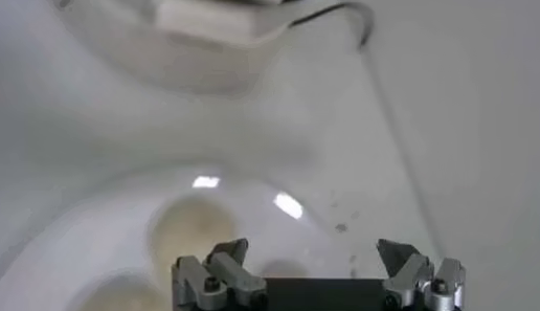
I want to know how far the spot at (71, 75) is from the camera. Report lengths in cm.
35.6 centimeters

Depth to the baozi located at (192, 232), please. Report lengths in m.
0.330 meters

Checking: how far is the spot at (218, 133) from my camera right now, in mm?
379 millimeters

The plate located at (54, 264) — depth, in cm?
28.3 centimeters

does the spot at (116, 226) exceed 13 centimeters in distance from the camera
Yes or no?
Yes

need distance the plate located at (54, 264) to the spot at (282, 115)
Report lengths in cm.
26.6 centimeters

